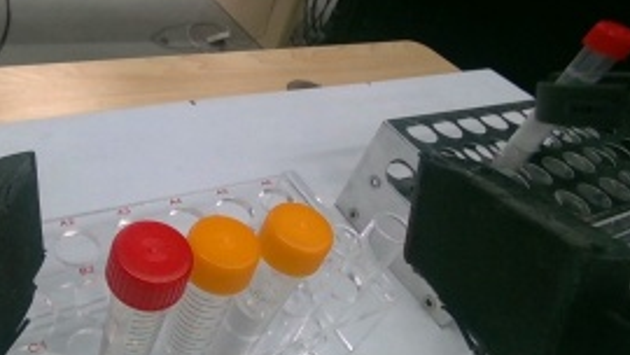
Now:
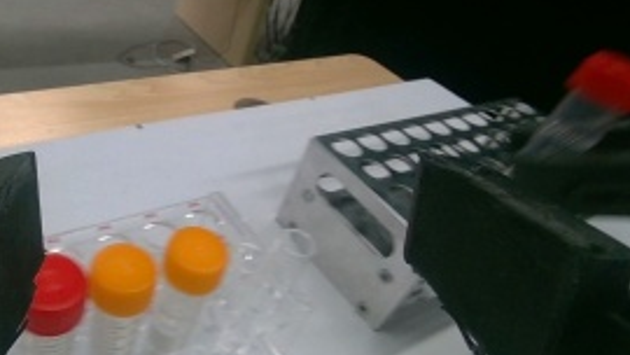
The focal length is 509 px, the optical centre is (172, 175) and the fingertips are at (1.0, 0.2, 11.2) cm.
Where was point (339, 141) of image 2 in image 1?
[414, 125]
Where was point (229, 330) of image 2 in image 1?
[309, 317]
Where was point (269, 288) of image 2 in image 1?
[350, 275]
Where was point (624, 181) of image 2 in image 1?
out of view
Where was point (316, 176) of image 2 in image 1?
[386, 161]
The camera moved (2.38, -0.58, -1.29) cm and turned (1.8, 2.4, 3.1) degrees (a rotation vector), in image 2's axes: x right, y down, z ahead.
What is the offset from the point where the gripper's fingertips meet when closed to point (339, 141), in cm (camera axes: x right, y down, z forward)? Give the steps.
Match in image 1: (414, 125)
Lens distortion: small
With the camera's turn undone = (414, 125) rotated by (-1.8, -2.4, -3.1) degrees = (385, 130)
Disparity in x = 385 - 339 = 46 px
Pixels from centre = 385 - 172 = 213 px
Depth = (focal length * move right - pixels from centre * move ahead) / disparity = (509 * 2.38 - 213 * (-1.29)) / 46 = (1211.42 - (-274.77)) / 46 = 1486.19 / 46 = 32.3 cm
Right of the camera = (x - centre x) * depth / focal length = (339 - 172) * 32.3 / 509 = 10.6 cm
Down from the camera = (y - centre y) * depth / focal length = (141 - 175) * 32.3 / 509 = -2.2 cm
From the fingertips = (right, down, depth) - fingertips = (10.6, -2.2, 32.3) - (1.0, 0.2, 11.2) = (9.6, -2.4, 21.1) cm
Between the fingers? no
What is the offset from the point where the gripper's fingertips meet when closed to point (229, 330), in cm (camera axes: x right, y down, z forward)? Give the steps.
Match in image 1: (309, 317)
Lens distortion: small
With the camera's turn undone = (309, 317) rotated by (-1.8, -2.4, -3.1) degrees = (295, 326)
Disparity in x = 295 - 229 = 66 px
Pixels from centre = 295 - 172 = 123 px
Depth = (focal length * move right - pixels from centre * move ahead) / disparity = (509 * 2.38 - 123 * (-1.29)) / 66 = (1211.42 - (-158.67)) / 66 = 1370.09 / 66 = 20.8 cm
Right of the camera = (x - centre x) * depth / focal length = (229 - 172) * 20.8 / 509 = 2.3 cm
Down from the camera = (y - centre y) * depth / focal length = (330 - 175) * 20.8 / 509 = 6.3 cm
From the fingertips = (right, down, depth) - fingertips = (2.3, 6.3, 20.8) - (1.0, 0.2, 11.2) = (1.3, 6.1, 9.6) cm
Between the fingers? no
